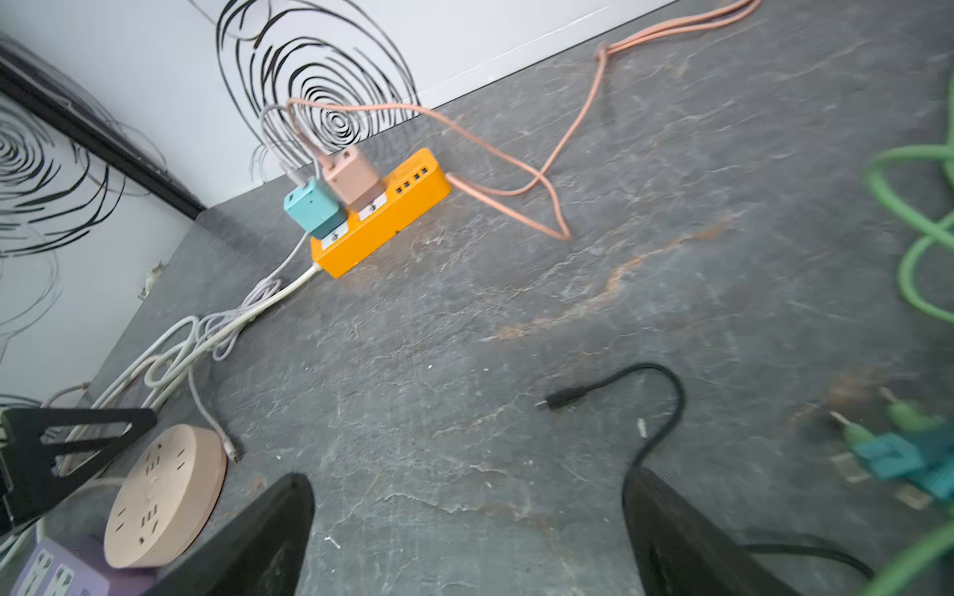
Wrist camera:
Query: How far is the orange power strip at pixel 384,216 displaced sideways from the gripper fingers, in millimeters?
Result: 78 millimeters left
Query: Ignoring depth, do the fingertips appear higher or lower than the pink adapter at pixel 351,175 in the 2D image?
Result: lower
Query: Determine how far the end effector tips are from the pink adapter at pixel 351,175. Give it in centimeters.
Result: approximately 29.5 centimeters
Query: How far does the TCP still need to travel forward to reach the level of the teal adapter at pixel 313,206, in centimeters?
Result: approximately 27.0 centimeters
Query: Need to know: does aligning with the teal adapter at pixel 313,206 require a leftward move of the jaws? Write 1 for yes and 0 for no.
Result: 1
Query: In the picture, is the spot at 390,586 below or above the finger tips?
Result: below
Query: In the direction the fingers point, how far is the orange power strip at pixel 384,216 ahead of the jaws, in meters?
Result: approximately 0.273 meters
